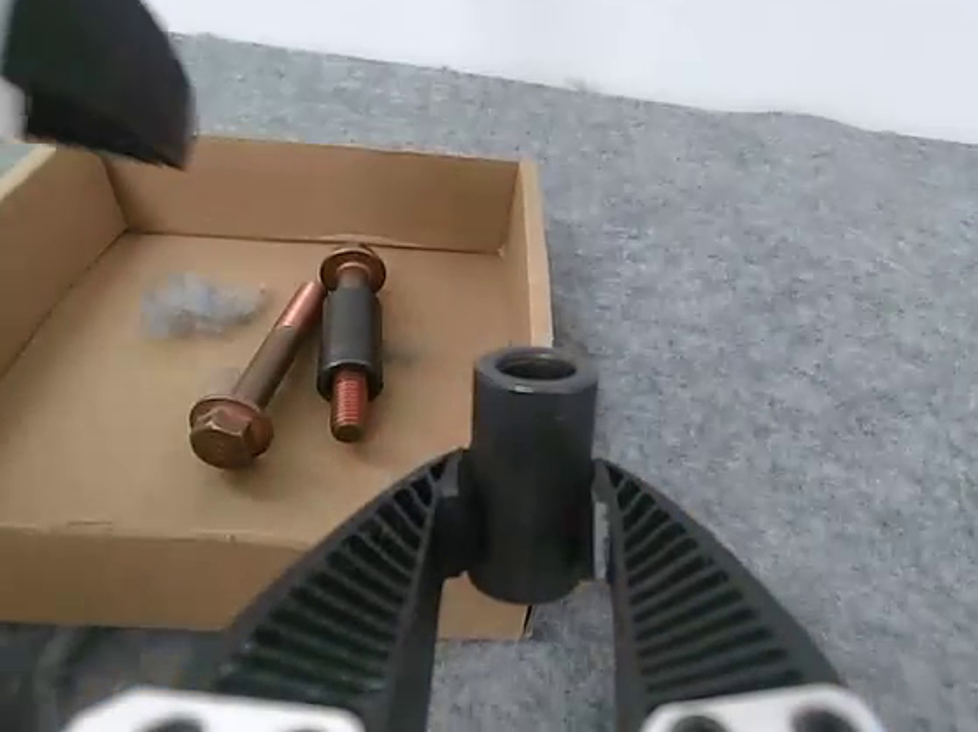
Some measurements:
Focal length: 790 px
**Teleop here, how wide is the held sleeve so I can set the jaws?**
About 1.8 centimeters.

**What would the held sleeve measure tip to tip?**
About 3.9 centimeters.

